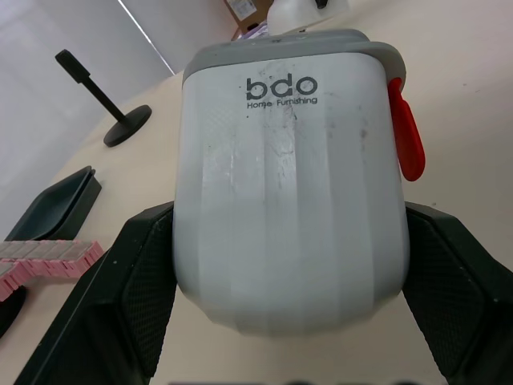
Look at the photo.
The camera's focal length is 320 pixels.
<question>What's the range from the camera to the case at x=288, y=184? Roughly is fine.</question>
<answer>About 0.07 m.</answer>
<question>Across, is the case at x=288, y=184 bigger than 0.03 m?</question>
<answer>Yes.</answer>
<question>How long is the case at x=288, y=184 in reality? Roughly is fine.</question>
<answer>About 0.08 m.</answer>
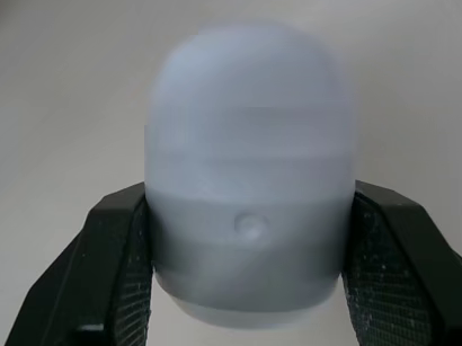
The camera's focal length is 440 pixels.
<question>What's the range from the camera to the translucent white lid at x=248, y=173? Roughly is fine.</question>
<answer>About 0.08 m.</answer>
<question>Across, is the translucent white lid at x=248, y=173 bigger than 0.02 m?</question>
<answer>Yes.</answer>
